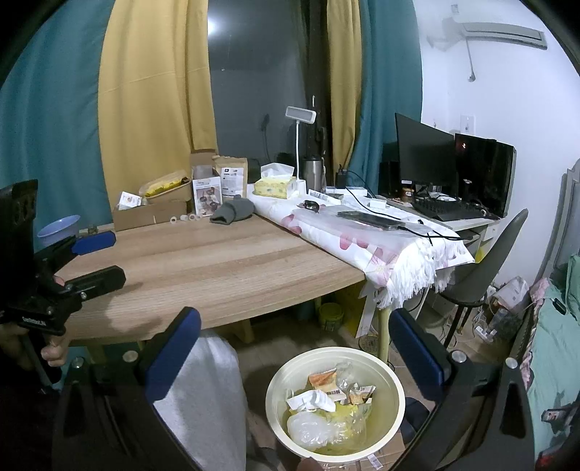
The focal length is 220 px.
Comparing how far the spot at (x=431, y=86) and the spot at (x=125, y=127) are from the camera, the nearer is the spot at (x=125, y=127).
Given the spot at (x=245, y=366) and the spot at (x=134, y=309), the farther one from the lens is the spot at (x=245, y=366).
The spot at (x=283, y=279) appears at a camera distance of 37.2 cm.
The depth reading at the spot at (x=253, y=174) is 99.4 cm.
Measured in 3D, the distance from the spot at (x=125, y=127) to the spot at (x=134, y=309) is 62.0 cm.
